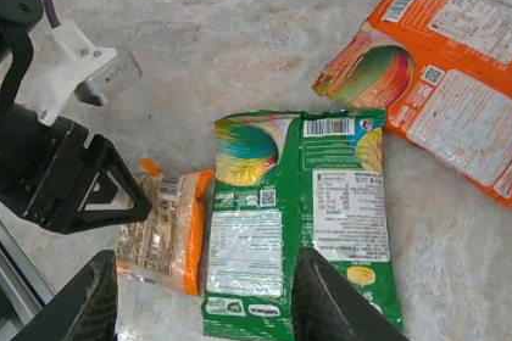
<question>To put the green packet @ (298, 173) where the orange-yellow packet @ (474, 78) is, should it go right or left in the photo?</question>
<answer>Right.</answer>
<question>As seen in the frame, should the green packet @ (298, 173) be carried up or down to reach the orange-yellow packet @ (474, 78)?</question>
<answer>Up.</answer>
